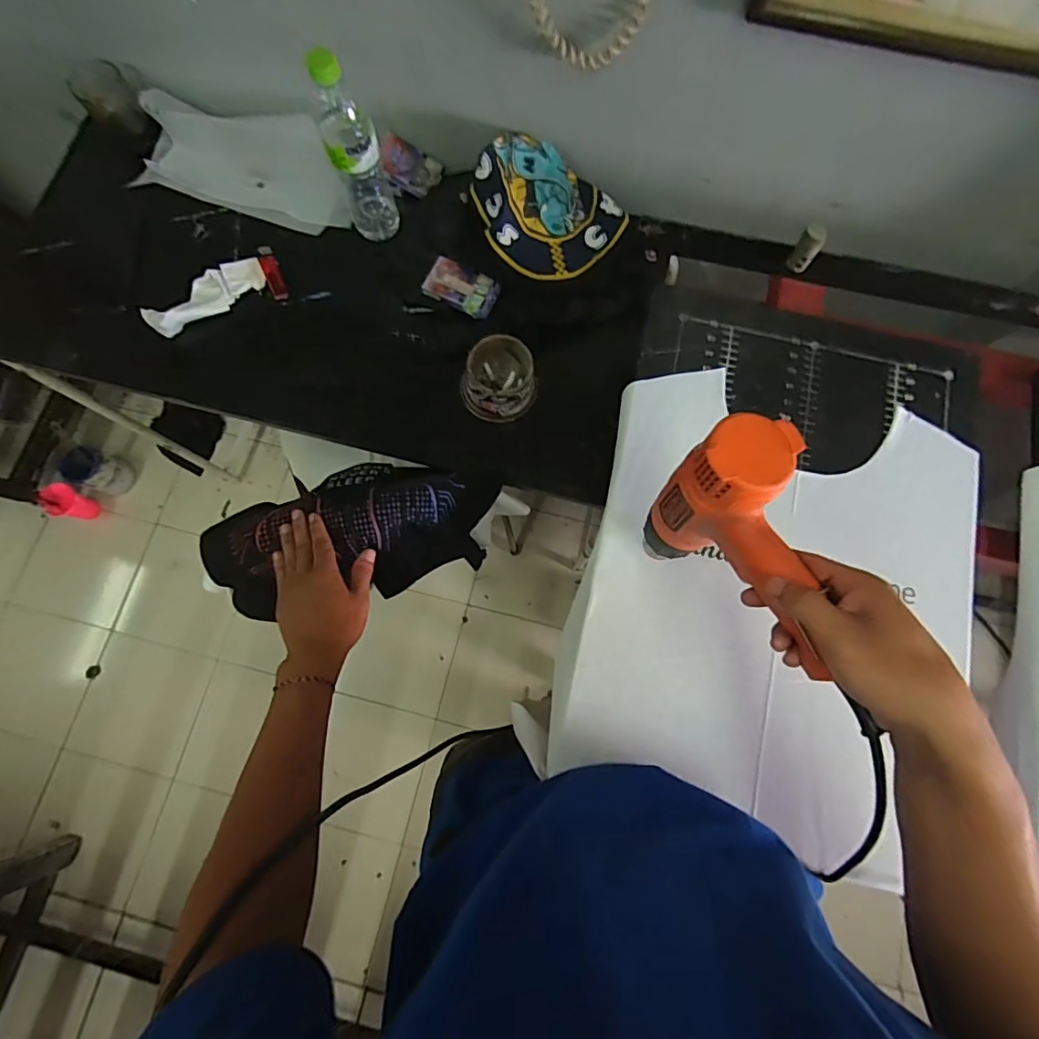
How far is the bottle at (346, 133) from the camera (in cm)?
64.4
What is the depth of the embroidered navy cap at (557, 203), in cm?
69.9
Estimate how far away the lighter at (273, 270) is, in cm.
73.9
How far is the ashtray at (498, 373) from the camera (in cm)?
68.3
